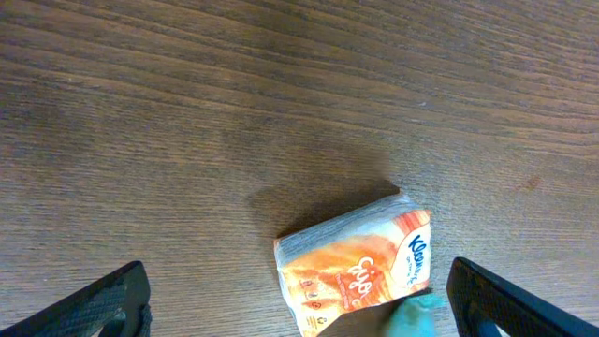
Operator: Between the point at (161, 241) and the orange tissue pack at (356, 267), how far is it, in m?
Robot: Straight line: 0.09m.
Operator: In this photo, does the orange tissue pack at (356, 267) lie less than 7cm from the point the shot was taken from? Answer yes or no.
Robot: No.
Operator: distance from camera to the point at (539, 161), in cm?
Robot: I'd estimate 19cm.
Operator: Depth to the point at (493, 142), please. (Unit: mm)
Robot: 174mm, roughly.
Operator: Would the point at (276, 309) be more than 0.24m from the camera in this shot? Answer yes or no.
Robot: No.
